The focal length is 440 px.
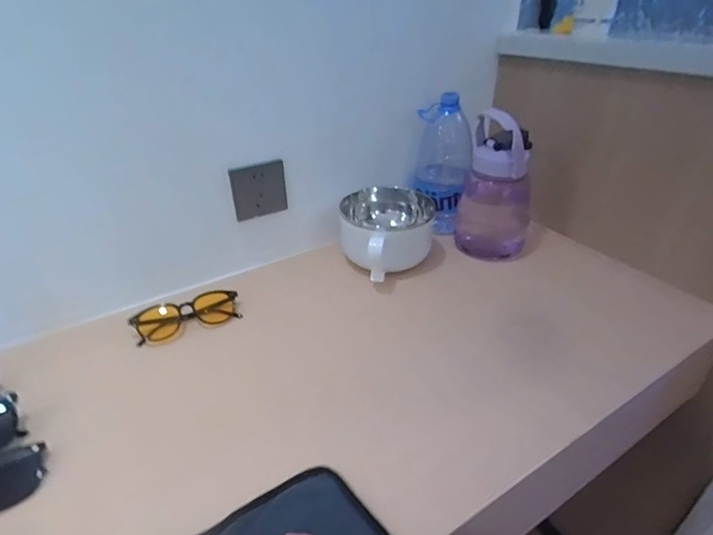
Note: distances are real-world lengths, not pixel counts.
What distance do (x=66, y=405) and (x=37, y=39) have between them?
0.655 m

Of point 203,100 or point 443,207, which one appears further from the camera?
point 203,100

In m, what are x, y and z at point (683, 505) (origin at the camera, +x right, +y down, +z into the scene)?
(0.747, 0.542, 1.017)

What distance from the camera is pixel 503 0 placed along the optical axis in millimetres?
760

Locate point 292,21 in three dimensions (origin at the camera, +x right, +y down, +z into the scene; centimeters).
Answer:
(-13.7, -52.5, 93.3)

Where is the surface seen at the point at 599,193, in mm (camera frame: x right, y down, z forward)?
(345, -105, 626)

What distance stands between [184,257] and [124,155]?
0.235 meters

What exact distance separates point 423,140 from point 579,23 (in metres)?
0.286

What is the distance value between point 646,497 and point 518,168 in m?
0.883

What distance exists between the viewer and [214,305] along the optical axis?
629 mm

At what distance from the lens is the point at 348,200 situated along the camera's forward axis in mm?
712

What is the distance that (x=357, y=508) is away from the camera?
0.394 meters

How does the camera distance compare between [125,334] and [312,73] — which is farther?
[312,73]

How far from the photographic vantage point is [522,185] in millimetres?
688

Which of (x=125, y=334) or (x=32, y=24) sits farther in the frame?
(x=32, y=24)

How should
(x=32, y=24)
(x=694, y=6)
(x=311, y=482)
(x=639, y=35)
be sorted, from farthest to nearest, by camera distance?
(x=32, y=24) > (x=639, y=35) > (x=694, y=6) > (x=311, y=482)

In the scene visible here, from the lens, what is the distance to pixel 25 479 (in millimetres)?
423

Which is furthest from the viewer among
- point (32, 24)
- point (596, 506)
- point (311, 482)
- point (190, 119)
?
point (596, 506)

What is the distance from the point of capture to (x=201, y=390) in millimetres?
543

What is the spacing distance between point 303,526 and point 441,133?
0.617m

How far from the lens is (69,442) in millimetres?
460

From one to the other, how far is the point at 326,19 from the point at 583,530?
4.301ft

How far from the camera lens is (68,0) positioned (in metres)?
0.785
